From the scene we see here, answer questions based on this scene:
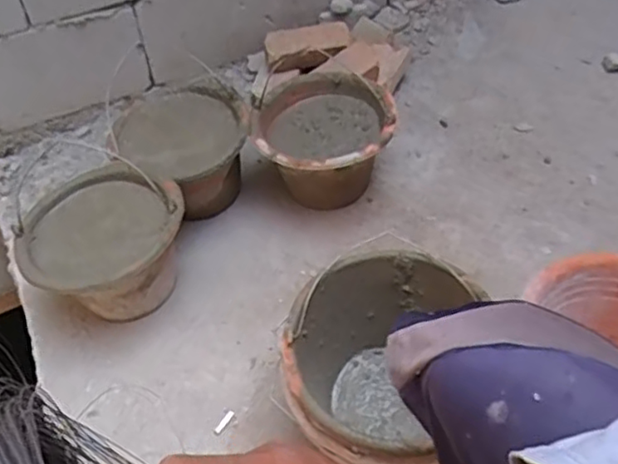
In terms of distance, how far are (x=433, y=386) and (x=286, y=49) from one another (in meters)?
1.078

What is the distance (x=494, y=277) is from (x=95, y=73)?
0.891 m

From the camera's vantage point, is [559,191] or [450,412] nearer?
[450,412]

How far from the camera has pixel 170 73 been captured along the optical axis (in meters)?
1.408

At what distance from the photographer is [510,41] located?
1.503m

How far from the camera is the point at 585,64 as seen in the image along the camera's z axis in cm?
142.1

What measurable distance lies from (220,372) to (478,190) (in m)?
0.578

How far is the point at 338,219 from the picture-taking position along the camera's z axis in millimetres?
1146

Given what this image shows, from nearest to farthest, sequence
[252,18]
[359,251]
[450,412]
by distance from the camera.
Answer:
[450,412], [359,251], [252,18]

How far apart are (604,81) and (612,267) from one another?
69.9cm

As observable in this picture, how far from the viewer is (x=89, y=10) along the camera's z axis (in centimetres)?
124.2

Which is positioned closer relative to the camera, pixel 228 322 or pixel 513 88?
pixel 228 322

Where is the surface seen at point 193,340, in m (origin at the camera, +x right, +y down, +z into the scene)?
(-0.179, 0.168, 0.993)

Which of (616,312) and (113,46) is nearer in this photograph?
(616,312)

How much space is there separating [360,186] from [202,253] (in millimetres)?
299

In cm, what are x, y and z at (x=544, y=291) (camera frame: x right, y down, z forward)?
(31.0, 7.8, 84.1)

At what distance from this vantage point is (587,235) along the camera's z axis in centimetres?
109.0

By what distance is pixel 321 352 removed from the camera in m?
0.853

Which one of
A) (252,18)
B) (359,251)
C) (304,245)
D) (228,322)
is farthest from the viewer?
(252,18)

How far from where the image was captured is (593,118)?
50.90 inches

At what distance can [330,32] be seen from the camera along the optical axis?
1.387 meters

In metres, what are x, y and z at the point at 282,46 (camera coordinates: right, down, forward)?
(-0.056, -0.397, 1.366)

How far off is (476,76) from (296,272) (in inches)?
26.47
